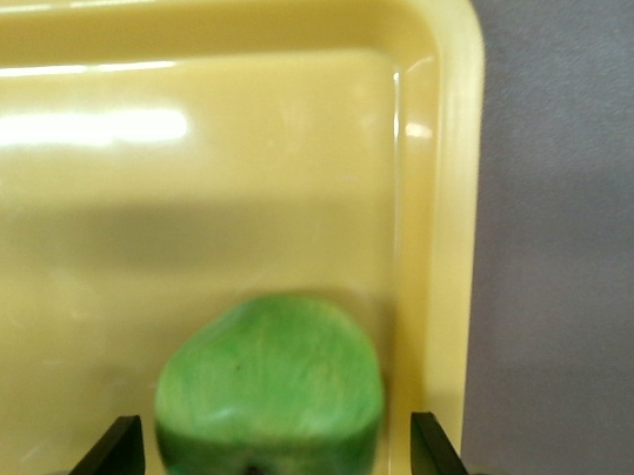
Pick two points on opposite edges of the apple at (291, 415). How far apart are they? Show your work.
Actual span ≈ 7.2 cm
Endpoints: (155, 415), (384, 415)
Apparent span = 384 − 155 = 229 px
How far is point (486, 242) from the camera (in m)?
0.176
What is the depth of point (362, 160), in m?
0.173
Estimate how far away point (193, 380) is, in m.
0.138
